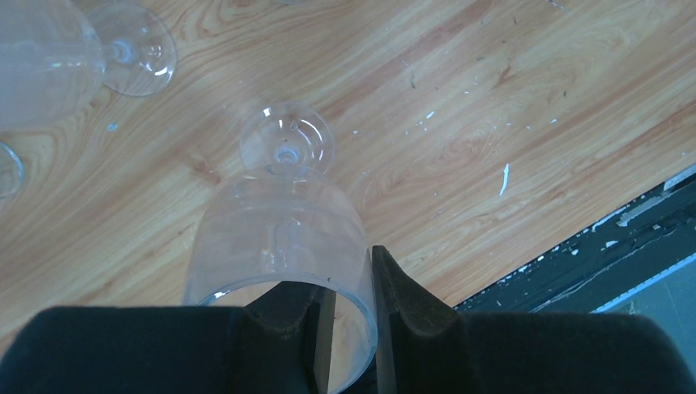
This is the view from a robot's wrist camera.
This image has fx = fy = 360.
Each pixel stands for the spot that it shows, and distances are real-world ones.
Straight-line distance, the spot at (524, 121) to the spot at (566, 53): 68 millimetres.
From the look of it, the spot at (576, 48) is 317 millimetres from the camera.
The camera's distance to the spot at (566, 53) comes out to 317 millimetres.
